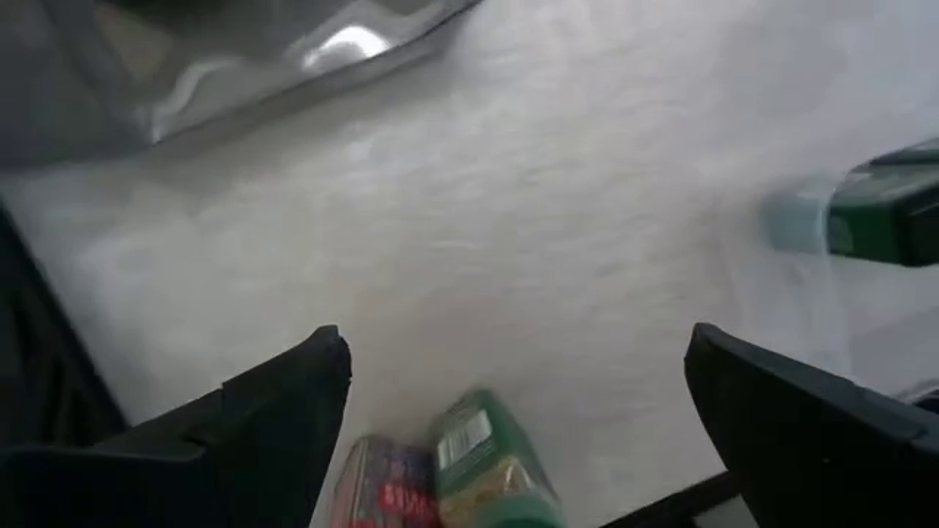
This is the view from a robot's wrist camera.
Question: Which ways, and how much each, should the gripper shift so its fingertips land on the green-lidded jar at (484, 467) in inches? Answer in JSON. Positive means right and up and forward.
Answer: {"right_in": -0.2, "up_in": -3.3, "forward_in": 2.1}

